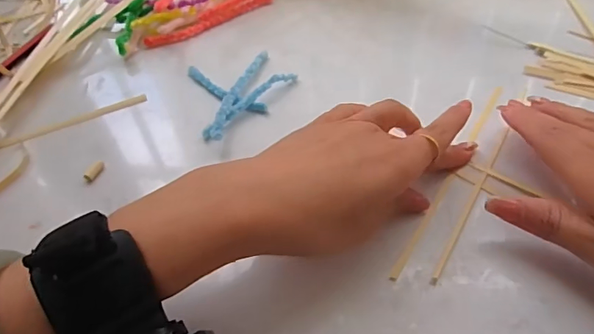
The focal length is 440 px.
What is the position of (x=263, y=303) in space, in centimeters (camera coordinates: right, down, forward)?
(-1.7, 6.9, 22.2)

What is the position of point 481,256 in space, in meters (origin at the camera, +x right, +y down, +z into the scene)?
(0.097, 0.047, 0.233)

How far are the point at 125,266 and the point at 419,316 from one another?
138mm

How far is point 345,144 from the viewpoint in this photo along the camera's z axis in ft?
0.700

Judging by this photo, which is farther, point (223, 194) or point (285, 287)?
point (285, 287)

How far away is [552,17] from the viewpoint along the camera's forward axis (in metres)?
0.368

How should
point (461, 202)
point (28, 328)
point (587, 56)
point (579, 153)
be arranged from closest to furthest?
1. point (28, 328)
2. point (579, 153)
3. point (461, 202)
4. point (587, 56)

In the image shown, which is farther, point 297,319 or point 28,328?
point 297,319

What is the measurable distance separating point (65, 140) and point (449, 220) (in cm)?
26.3

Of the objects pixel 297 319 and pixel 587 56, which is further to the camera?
pixel 587 56

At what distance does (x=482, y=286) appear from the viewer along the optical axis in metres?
0.223

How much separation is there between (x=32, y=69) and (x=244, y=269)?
10.05 inches

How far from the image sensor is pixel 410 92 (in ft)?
1.063

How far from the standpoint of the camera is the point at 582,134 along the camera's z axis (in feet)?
0.743

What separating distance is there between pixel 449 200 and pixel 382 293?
0.238ft

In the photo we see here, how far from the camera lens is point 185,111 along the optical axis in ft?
1.437

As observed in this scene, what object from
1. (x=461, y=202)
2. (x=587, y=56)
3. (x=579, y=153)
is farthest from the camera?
(x=587, y=56)

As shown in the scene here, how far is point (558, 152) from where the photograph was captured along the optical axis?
0.719ft

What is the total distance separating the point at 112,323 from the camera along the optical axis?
6.47 inches

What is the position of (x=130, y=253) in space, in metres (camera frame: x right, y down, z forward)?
(-0.063, 0.033, 0.167)

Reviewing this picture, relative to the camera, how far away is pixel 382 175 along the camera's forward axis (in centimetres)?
20.5

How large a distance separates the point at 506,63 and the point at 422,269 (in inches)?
7.33

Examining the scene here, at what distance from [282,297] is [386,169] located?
0.085m
